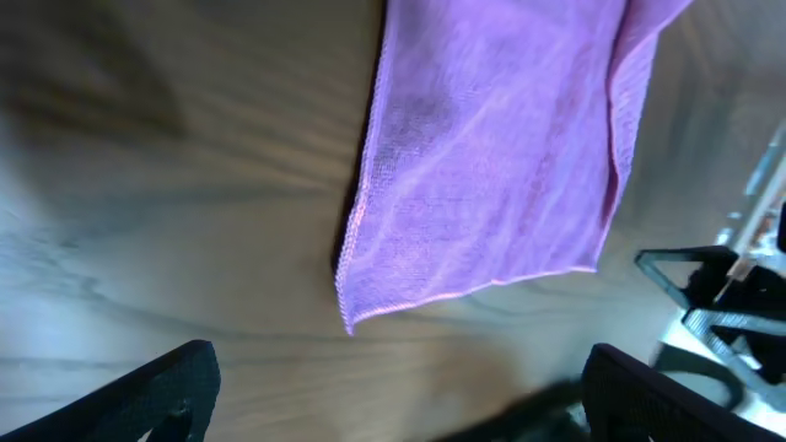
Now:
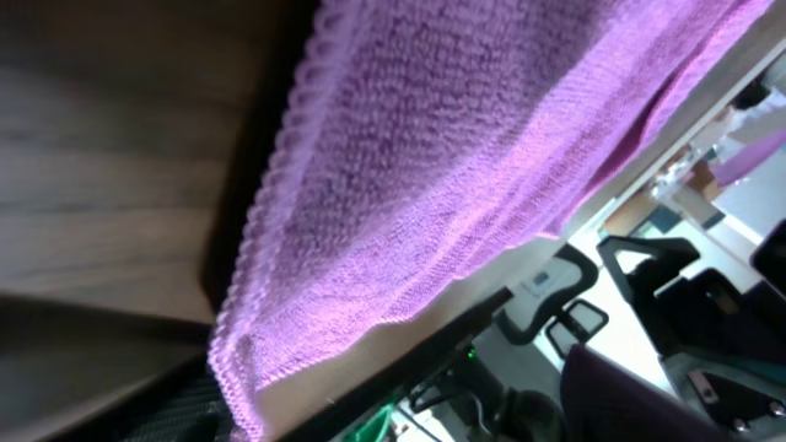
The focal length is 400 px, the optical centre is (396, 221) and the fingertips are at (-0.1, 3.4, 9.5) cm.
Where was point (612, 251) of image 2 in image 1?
[653, 264]
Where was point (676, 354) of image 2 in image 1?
[694, 311]
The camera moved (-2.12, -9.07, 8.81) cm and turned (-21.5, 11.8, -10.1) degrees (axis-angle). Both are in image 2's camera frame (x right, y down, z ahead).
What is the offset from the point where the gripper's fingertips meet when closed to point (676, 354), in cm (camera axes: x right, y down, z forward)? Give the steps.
Same point in image 1: (694, 311)
Lens distortion: small
With the camera's turn undone = (694, 311) rotated by (21.5, -11.8, 10.1) degrees = (570, 195)
Shift in y = 195 - 354 = -159 px
Pixels from centre = 195 - 221 = -26 px
Depth = (focal length * move down - pixels from centre * move ahead) / shift = (400 * (-9.07) - (-26) * 8.81) / (-159) = (-3628 - (-229.06)) / (-159) = -3398.94 / (-159) = 21.4 cm
Right of the camera ~ 15.2 cm
Down from the camera ~ 7.2 cm
From the fingertips = (right, down, depth) - fingertips = (15.2, 7.2, 21.4) - (-0.1, 3.4, 9.5) = (15.3, 3.8, 11.9) cm
Between the fingers? no
